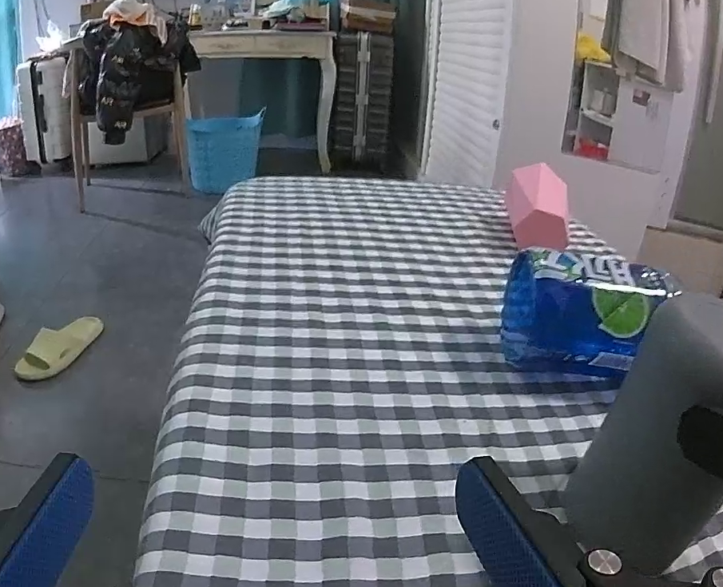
The depth gap between the cup @ (651,458) and the farther surface at (411,125) is 220.8 cm.
From where the picture was taken, the surface at (251,86) is about 246.3 cm away.
The camera's distance to the surface at (274,76) comes out to 243.2 cm.
Along the camera's viewing axis, the surface at (474,279) is 36.9 cm out.
The distance of the surface at (274,76) from the cup @ (651,458) is about 264.7 cm.
The surface at (124,402) has a depth from the camera of 87.5 cm.
The depth of the surface at (648,152) is 132.7 cm.
The direct distance between the surface at (648,152) and the surface at (411,125) works out to 127.7 cm.
